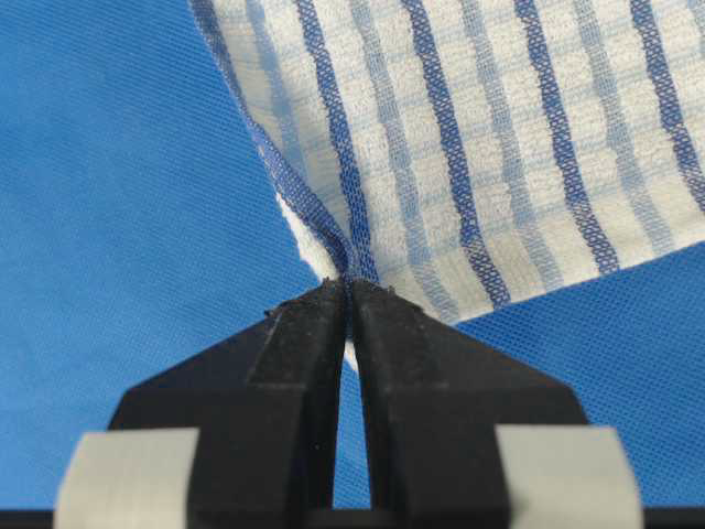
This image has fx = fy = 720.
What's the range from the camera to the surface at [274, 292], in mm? 211 millimetres
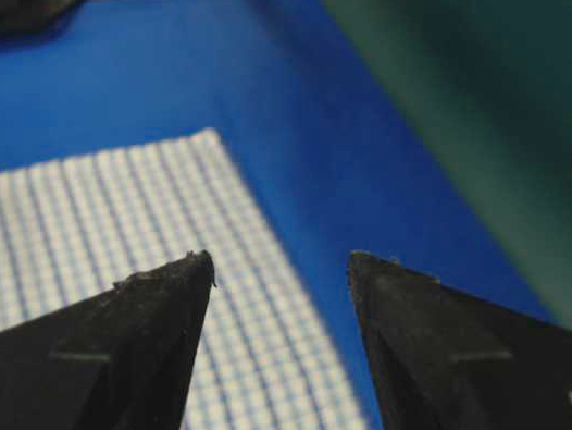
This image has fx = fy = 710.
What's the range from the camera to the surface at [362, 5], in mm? 729 millimetres
